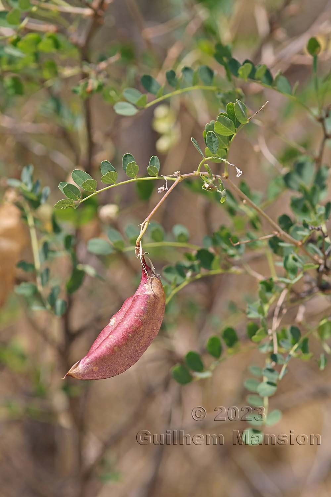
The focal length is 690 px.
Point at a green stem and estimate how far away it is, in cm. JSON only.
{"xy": [126, 183], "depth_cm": 27.9}
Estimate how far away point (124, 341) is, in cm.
27.5
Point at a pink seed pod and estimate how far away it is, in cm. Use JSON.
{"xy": [125, 332], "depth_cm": 27.6}
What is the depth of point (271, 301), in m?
0.351
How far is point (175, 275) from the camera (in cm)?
35.9
